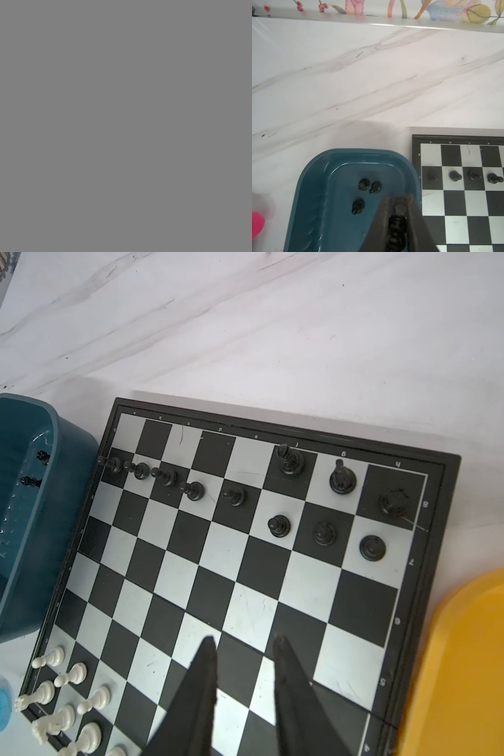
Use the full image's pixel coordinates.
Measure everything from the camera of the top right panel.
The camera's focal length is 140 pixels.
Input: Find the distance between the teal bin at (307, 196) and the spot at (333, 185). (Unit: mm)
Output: 47
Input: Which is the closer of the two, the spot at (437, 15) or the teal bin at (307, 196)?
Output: teal bin at (307, 196)
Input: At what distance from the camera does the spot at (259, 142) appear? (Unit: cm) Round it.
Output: 30
